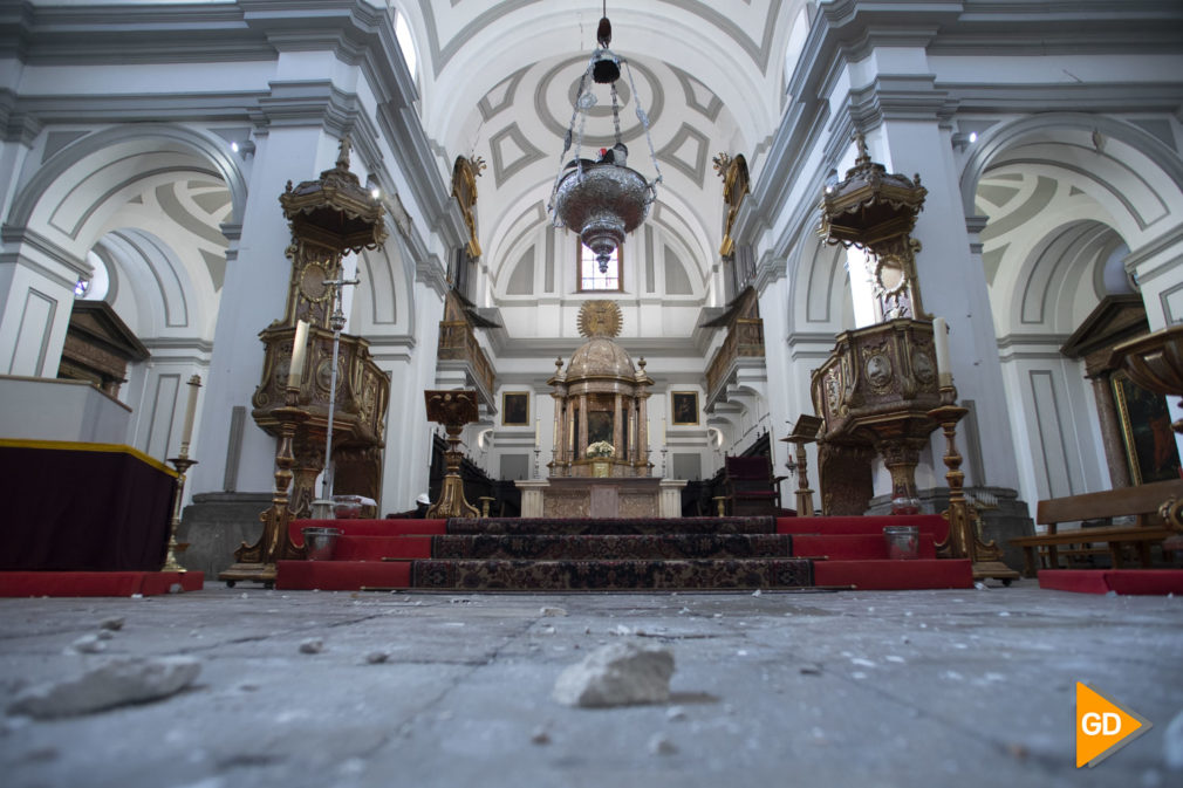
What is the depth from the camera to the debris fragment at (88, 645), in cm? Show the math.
Opposite edges: (71, 644), (106, 644)
Real span across the view ~ 6.5 cm
Span in pixels = 106 - 71 = 35 px
Focal length ~ 630 px
Depth = focal length * real span / span in pixels = 630 * 6.5 / 35 = 117.0 cm
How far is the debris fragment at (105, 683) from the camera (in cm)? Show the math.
Opposite edges: (10, 705), (201, 667)
Real span across the view ~ 23.6 cm
Span in pixels = sqrt((201 - 10)**2 + (705 - 667)**2) = 195 px
Depth = focal length * real span / span in pixels = 630 * 23.6 / 195 = 76.2 cm
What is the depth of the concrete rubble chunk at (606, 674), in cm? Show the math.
Opposite edges: (555, 680), (675, 670)
Real span across the view ~ 16.4 cm
Span in pixels = sqrt((675 - 555)**2 + (680 - 670)**2) = 120 px
Depth = focal length * real span / span in pixels = 630 * 16.4 / 120 = 86.1 cm
